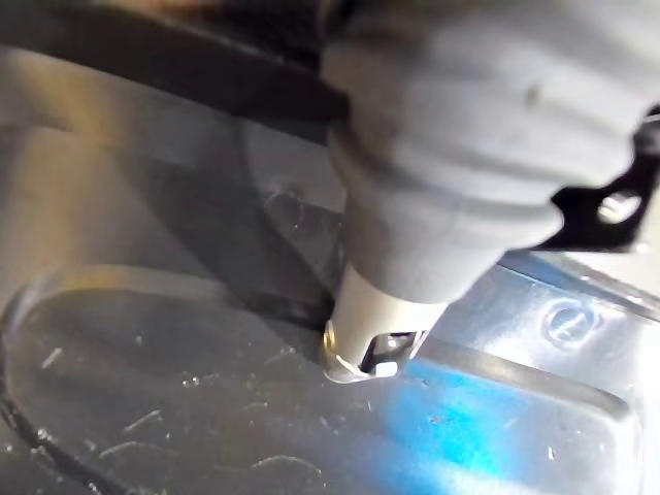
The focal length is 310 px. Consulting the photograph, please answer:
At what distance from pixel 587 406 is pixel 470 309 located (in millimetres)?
69

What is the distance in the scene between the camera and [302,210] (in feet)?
0.39

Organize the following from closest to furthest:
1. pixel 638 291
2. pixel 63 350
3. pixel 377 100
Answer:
1. pixel 377 100
2. pixel 63 350
3. pixel 638 291

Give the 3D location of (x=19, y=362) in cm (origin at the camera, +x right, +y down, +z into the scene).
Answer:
(-11.1, 3.7, 10.8)

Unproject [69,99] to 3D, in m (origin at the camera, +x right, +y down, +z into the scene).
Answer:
(-0.103, -0.060, 0.120)

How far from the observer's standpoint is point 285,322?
0.12m

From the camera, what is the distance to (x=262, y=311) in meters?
0.12

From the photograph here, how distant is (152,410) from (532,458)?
154 millimetres

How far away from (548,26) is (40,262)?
0.17m

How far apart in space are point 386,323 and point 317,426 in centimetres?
6.5

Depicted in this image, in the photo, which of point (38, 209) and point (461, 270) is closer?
point (461, 270)

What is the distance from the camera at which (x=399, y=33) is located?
0.173 ft

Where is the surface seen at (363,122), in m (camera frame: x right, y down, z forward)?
(0.005, -0.027, 0.063)

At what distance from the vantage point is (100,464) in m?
0.11

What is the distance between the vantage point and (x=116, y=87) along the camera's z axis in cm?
12.6

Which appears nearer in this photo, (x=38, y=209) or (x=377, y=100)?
(x=377, y=100)

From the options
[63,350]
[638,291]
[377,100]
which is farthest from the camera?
[638,291]

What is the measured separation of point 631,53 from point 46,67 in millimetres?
188

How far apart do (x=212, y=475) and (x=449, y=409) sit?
94 millimetres

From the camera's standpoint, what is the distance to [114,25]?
0.10m

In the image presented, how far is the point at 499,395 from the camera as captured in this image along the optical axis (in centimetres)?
13.2

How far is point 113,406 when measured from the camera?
0.11 metres

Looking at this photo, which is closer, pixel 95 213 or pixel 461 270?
pixel 461 270
